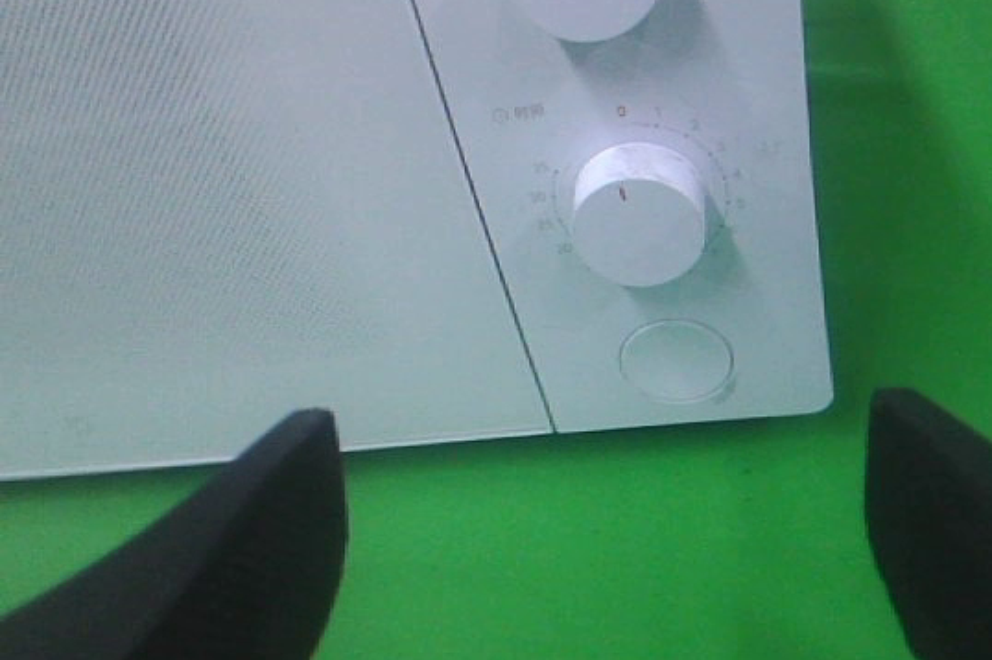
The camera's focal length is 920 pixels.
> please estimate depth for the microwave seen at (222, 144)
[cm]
24.9 centimetres.
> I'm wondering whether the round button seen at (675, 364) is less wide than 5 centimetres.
Yes.
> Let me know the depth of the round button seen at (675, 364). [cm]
28.9 centimetres.
